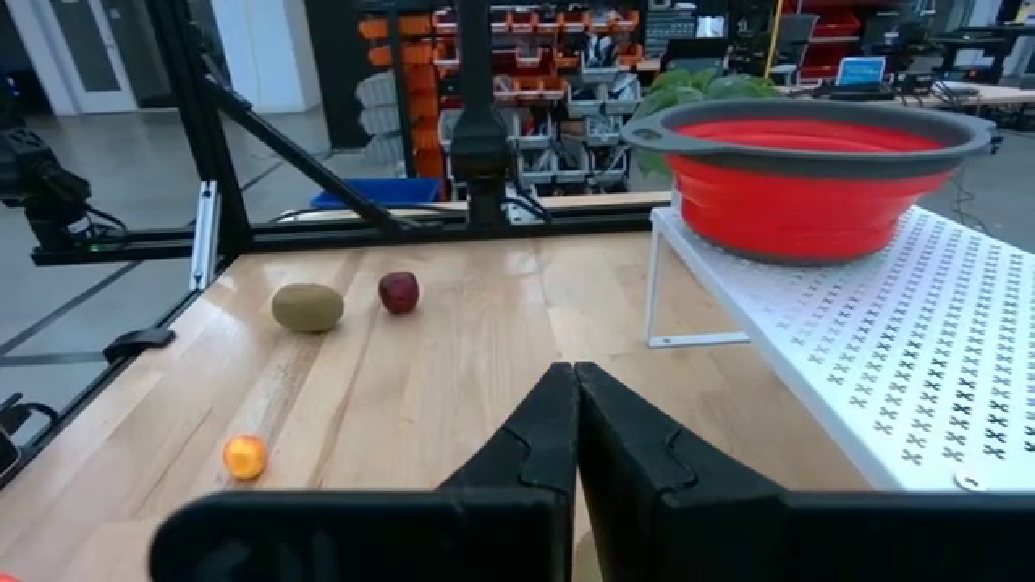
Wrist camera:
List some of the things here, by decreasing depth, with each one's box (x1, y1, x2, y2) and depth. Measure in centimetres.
1. blue plastic bin: [310, 178, 440, 209]; 261.2 cm
2. orange storage bin: [404, 65, 437, 92]; 261.1 cm
3. orange storage bin: [369, 42, 432, 66]; 251.4 cm
4. orange storage bin: [359, 16, 432, 39]; 250.2 cm
5. orange storage bin: [542, 78, 568, 100]; 230.2 cm
6. orange storage bin: [514, 78, 543, 102]; 230.0 cm
7. orange storage bin: [618, 44, 644, 66]; 226.9 cm
8. orange storage bin: [611, 10, 639, 32]; 215.3 cm
9. green potted plant: [632, 70, 783, 175]; 61.7 cm
10. green kiwi: [272, 283, 344, 333]; 53.0 cm
11. orange yellow fruit: [223, 435, 268, 480]; 36.5 cm
12. red collapsible colander: [623, 99, 995, 264]; 28.5 cm
13. white perforated metal rack: [647, 207, 1035, 493]; 24.7 cm

